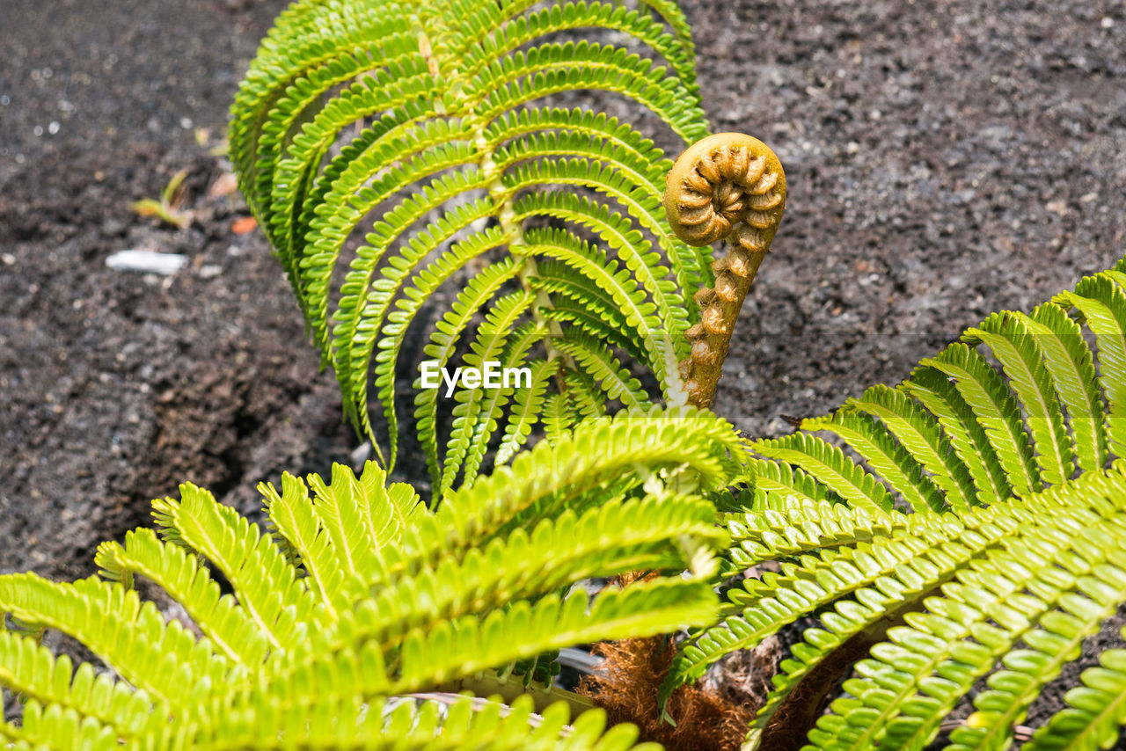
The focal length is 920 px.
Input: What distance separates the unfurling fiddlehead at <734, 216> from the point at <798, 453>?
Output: The segment joining the unfurling fiddlehead at <734, 216> and the point at <798, 453> has a length of 13.2 centimeters.
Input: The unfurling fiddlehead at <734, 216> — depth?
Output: By my estimate, the unfurling fiddlehead at <734, 216> is 40.9 centimeters from the camera.
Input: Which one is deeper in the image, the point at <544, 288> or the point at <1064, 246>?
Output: Of the point at <1064, 246> and the point at <544, 288>, the more remote from the camera is the point at <1064, 246>.
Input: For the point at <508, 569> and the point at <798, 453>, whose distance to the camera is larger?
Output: Comparing the point at <798, 453> and the point at <508, 569>, the more distant object is the point at <798, 453>.
